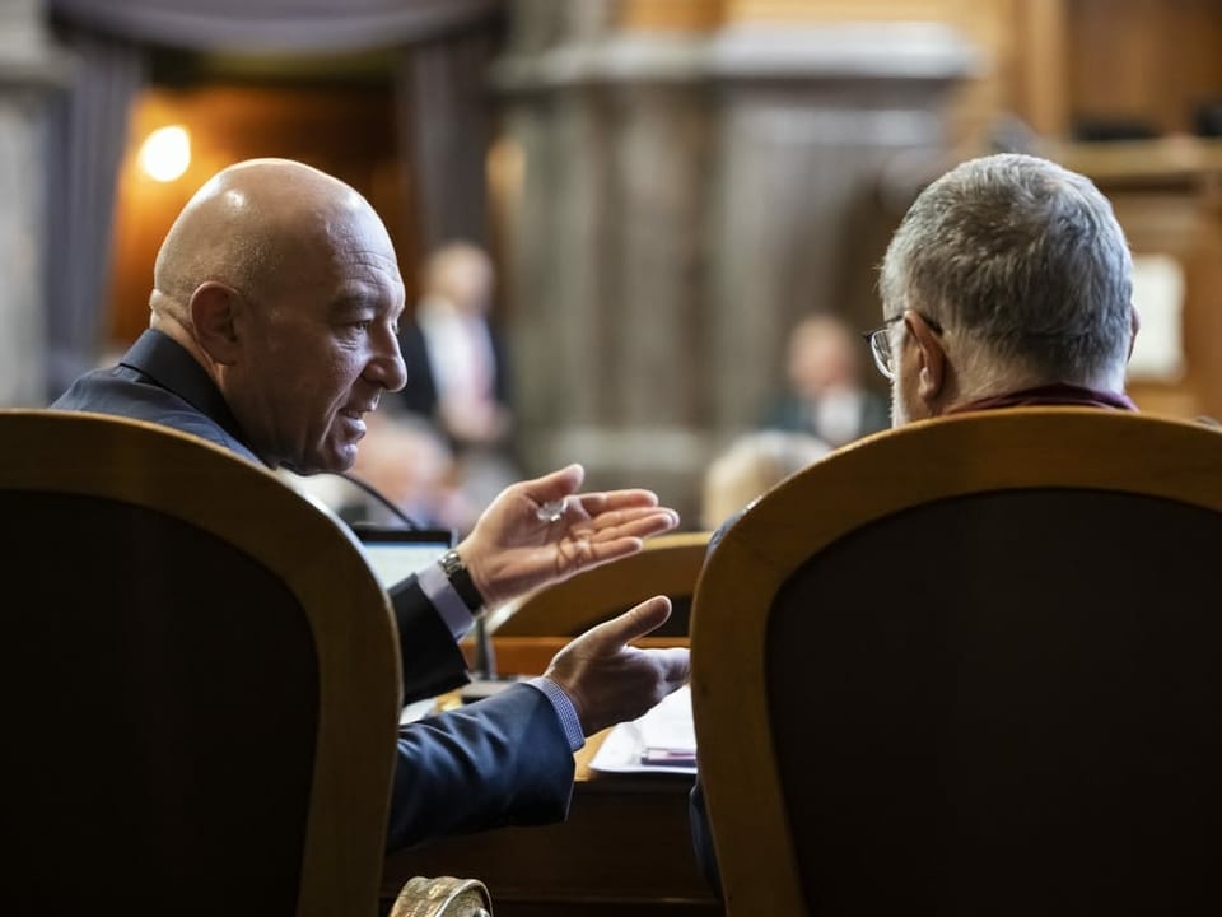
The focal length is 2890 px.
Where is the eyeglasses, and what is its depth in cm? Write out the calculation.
Location: (885, 343)
Edge pixels: (873, 357), (927, 316)
Size in pixels = √((927 − 873)² + (357 − 316)²) = 68 px
Physical size ≈ 6.5 cm
Distance from the camera = focal length × physical size / size in pixels = 2890 × 6.5 / 68 = 276.2 cm
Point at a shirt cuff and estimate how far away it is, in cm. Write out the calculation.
Location: (446, 600)
Edge pixels: (425, 567), (466, 633)
Size in pixels = √((466 − 425)² + (633 − 567)²) = 78 px
Physical size ≈ 7.3 cm
Distance from the camera = focal length × physical size / size in pixels = 2890 × 7.3 / 78 = 270.5 cm
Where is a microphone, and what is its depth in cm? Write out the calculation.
Location: (480, 622)
Edge pixels: (350, 471), (495, 683)
Size in pixels = √((495 − 350)² + (683 − 471)²) = 257 px
Physical size ≈ 26.9 cm
Distance from the camera = focal length × physical size / size in pixels = 2890 × 26.9 / 257 = 302.5 cm
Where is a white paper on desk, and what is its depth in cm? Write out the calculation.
Location: (651, 736)
Edge pixels: (591, 769), (690, 717)
Size in pixels = √((690 − 591)² + (769 − 717)²) = 112 px
Physical size ≈ 10.3 cm
Distance from the camera = focal length × physical size / size in pixels = 2890 × 10.3 / 112 = 265.8 cm
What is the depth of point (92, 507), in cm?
214.8
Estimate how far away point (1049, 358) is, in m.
2.52
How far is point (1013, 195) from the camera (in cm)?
254.9
